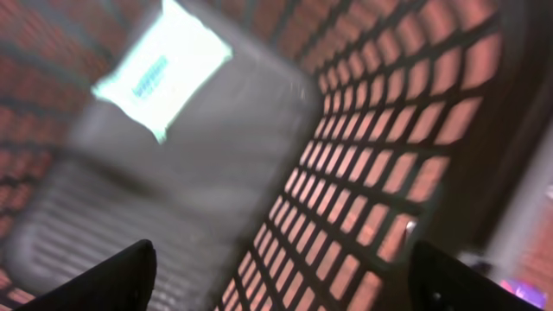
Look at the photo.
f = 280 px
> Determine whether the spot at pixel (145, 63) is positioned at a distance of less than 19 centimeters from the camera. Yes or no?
No
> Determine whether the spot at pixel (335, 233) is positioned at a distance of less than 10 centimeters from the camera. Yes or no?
No
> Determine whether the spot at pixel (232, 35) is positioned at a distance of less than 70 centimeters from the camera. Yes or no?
Yes
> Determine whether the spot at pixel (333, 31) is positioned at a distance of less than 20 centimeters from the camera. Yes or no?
No
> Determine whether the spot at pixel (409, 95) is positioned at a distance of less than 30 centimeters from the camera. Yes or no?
Yes
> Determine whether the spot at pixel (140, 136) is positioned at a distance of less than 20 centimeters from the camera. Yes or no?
No
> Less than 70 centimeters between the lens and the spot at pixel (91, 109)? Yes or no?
Yes
